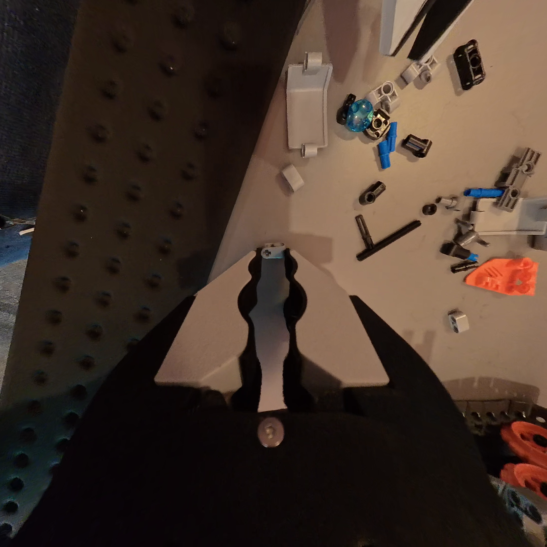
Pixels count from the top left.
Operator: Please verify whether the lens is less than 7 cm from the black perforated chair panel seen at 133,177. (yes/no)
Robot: no
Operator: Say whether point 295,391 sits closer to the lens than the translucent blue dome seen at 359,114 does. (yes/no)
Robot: no
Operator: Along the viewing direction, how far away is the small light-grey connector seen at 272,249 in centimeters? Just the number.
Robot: 14.6
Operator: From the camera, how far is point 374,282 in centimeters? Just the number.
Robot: 16.4
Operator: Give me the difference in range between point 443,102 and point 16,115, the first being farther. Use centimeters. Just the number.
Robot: 2.6
